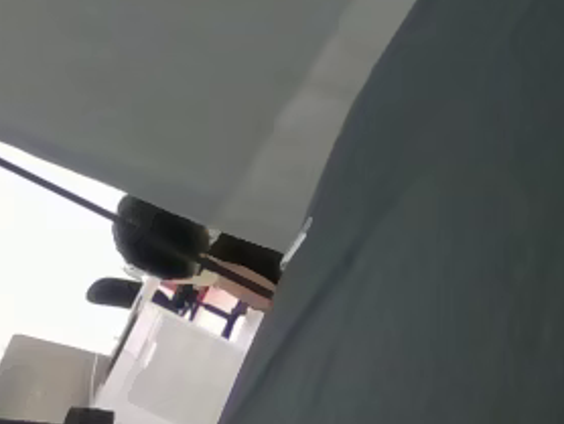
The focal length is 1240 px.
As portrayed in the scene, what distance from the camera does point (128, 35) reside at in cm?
220.1

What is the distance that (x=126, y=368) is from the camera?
2.783 metres

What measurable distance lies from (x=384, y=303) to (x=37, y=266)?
7756 mm

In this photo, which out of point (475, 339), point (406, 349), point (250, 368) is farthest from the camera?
point (250, 368)

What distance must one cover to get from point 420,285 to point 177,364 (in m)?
2.305

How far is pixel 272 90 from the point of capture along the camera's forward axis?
227.6cm

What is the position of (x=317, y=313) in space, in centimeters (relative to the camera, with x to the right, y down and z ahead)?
(1.8, 5.2, 63.1)

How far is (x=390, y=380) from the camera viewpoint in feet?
1.338

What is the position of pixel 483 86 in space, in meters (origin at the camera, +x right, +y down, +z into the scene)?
(0.082, -0.052, 0.502)

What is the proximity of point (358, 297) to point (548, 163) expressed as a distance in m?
0.199

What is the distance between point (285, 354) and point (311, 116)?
1678 mm

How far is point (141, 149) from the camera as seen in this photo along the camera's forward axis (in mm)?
2481

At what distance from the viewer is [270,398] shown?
2.095ft

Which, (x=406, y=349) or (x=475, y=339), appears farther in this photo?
(x=406, y=349)

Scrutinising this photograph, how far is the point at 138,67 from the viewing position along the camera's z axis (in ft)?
7.459

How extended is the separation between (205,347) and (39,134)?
61.7 cm

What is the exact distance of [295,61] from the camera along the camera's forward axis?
2206 millimetres

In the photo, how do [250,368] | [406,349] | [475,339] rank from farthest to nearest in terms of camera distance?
1. [250,368]
2. [406,349]
3. [475,339]

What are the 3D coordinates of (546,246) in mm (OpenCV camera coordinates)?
(68, 9, 317)

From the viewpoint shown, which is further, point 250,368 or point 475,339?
point 250,368

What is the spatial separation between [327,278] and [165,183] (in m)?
1.930

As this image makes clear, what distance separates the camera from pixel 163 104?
2352 mm
